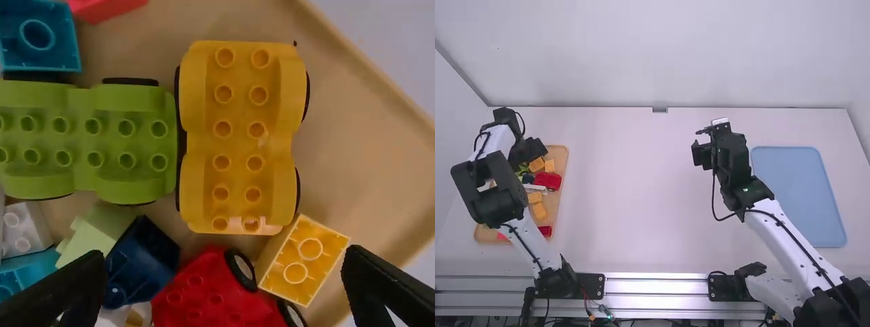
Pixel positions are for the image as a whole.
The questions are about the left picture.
Does the small yellow block located at (302, 258) stretch wider than 9 centimetres?
A. No B. Yes
A
How far does the small yellow block located at (302, 258) lie from the point of view of this shot?
A. 4.4 centimetres B. 26.2 centimetres C. 14.4 centimetres D. 7.9 centimetres
C
